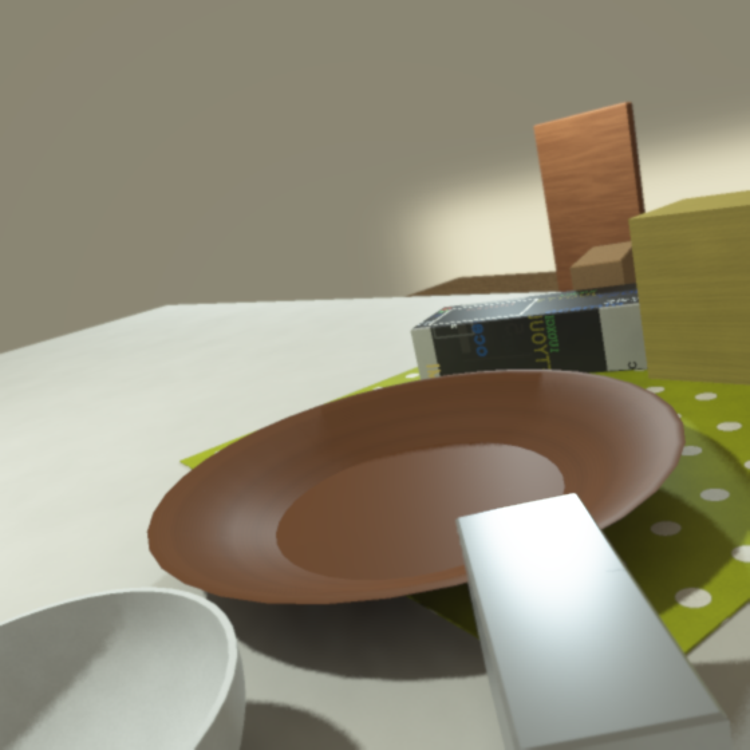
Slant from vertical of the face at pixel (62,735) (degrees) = 52
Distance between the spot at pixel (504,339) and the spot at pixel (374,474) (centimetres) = 13.7
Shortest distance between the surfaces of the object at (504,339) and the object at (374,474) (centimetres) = 5.9
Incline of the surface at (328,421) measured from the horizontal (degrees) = 29
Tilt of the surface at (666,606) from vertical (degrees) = 90
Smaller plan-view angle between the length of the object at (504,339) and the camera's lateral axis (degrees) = 27
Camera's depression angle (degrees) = 14
